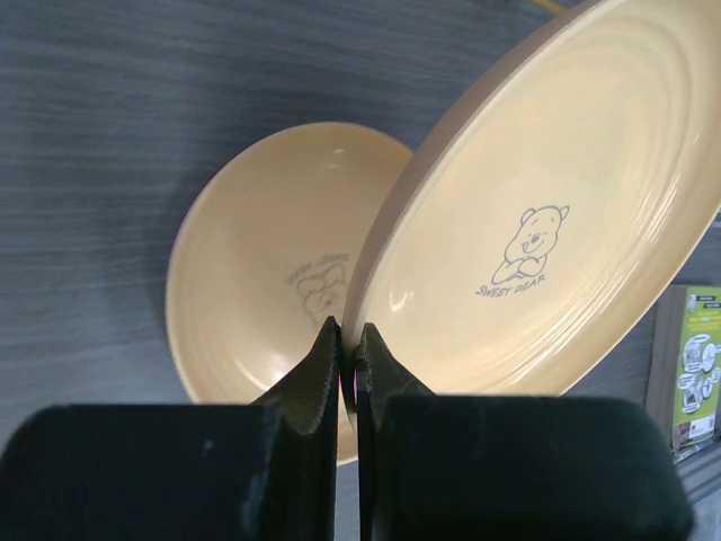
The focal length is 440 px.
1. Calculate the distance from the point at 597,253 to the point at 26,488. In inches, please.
9.0in.
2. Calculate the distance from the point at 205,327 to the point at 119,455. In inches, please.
8.6in.
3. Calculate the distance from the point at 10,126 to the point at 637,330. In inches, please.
22.8in.
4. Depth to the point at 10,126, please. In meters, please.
0.206m.
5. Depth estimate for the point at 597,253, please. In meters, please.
0.211m.
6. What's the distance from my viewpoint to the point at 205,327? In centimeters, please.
24.0cm.
